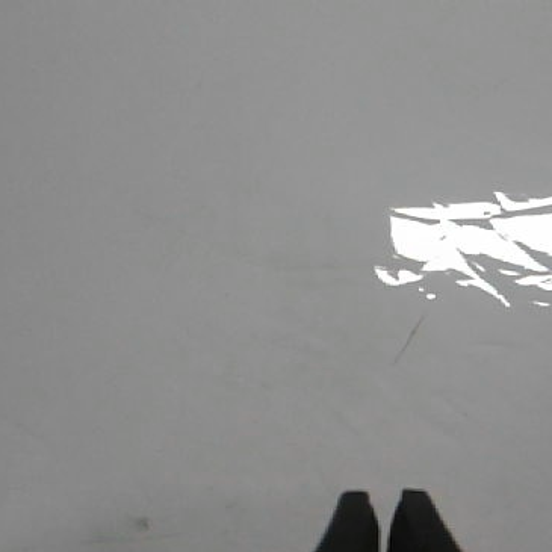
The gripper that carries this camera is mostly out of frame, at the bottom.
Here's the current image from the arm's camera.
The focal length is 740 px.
the board at (200, 301) distance along gripper axis (millimeters): 104
TCP aim correction toward the board at (200, 301) (millimeters; count right and up as positive): [-50, 6]
